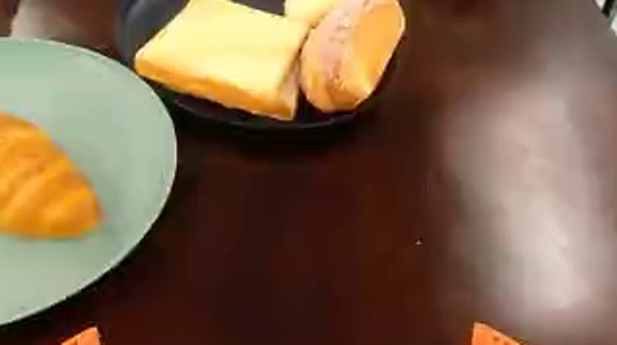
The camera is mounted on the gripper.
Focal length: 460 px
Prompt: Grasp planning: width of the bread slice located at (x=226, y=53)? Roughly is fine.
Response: 11 centimetres

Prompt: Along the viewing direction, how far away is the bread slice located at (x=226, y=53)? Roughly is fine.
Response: 36 centimetres

